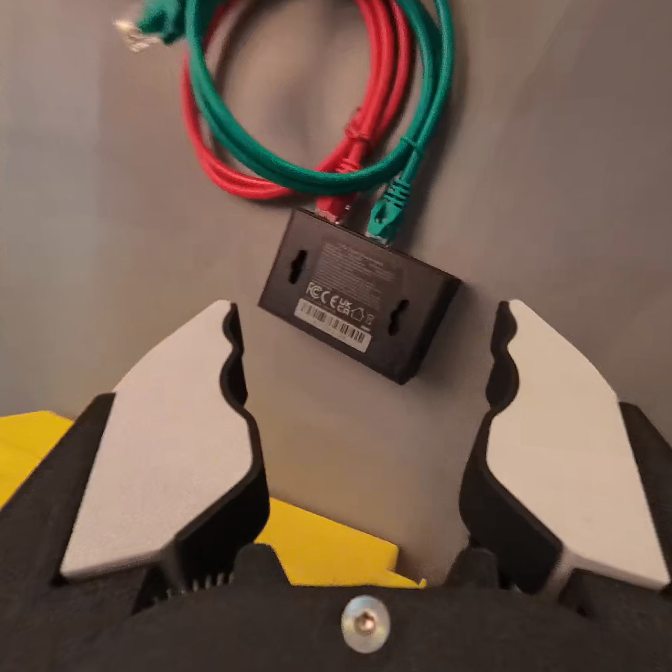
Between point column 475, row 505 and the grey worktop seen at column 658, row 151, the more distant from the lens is the grey worktop seen at column 658, row 151.
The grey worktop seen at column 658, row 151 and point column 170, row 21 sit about 20.8 centimetres from each other.
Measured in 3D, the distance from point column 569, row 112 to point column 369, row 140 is 8.6 centimetres.
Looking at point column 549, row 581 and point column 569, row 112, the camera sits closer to point column 549, row 581.
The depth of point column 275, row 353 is 24.0 centimetres.
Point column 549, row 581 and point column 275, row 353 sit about 19.2 centimetres from each other.
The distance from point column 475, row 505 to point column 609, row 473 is 2.4 centimetres.
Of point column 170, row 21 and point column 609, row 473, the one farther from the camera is point column 170, row 21.
